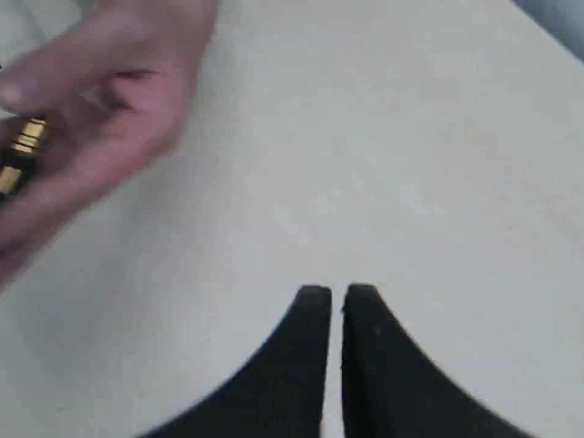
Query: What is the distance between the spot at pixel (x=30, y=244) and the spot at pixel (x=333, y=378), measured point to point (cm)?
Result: 16.0 cm
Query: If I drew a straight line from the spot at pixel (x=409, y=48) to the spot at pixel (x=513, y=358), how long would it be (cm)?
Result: 26.5 cm
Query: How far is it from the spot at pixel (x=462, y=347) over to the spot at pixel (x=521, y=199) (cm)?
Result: 12.9 cm
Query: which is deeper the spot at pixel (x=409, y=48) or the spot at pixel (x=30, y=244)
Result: The spot at pixel (x=409, y=48)
